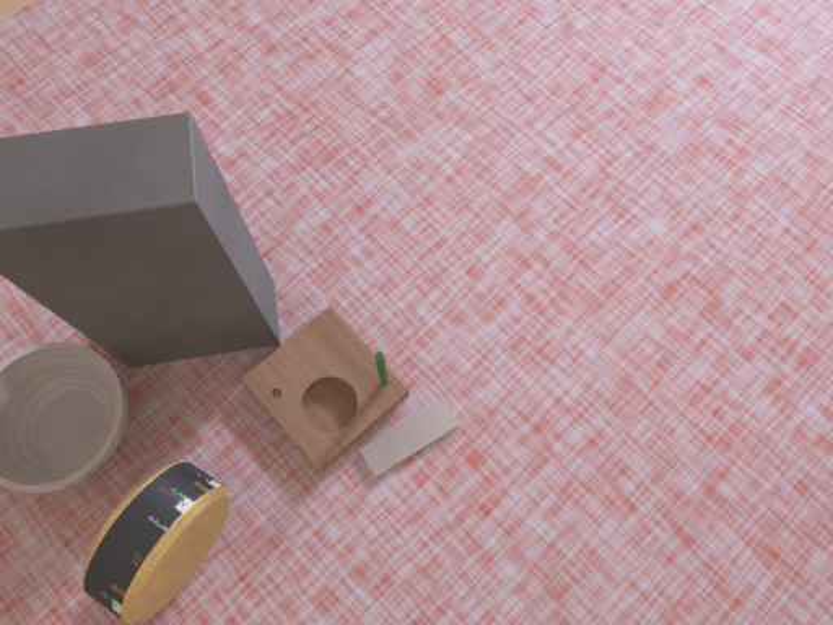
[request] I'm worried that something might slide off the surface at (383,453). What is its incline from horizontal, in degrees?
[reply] 0
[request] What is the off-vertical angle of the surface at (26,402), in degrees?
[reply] 44
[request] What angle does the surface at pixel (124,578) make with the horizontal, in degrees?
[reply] 27
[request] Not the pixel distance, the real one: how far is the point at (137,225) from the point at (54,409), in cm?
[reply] 22.1
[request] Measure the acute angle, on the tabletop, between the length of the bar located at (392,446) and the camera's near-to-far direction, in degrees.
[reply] 58
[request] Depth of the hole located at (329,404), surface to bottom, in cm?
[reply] 1.1
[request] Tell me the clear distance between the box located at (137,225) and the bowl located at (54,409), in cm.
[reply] 0.4
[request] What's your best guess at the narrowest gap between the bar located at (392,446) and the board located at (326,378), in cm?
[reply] 0.5
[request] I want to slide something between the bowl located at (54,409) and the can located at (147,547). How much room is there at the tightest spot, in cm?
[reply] 4.3
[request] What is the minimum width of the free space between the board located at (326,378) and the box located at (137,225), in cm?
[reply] 0.6
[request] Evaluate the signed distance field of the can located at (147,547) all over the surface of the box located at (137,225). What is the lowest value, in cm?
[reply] 7.7
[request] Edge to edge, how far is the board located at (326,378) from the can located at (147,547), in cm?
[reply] 5.0
